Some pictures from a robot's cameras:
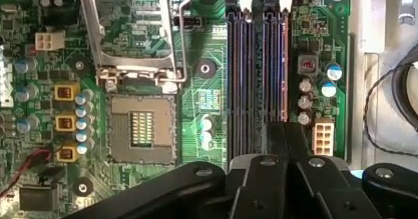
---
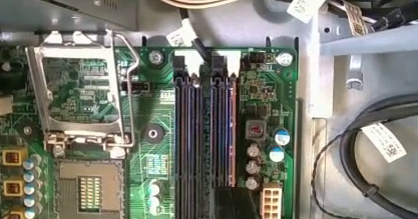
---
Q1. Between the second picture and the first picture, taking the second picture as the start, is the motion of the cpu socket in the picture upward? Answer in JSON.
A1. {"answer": "yes"}

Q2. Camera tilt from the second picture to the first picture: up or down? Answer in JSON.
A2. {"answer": "down"}

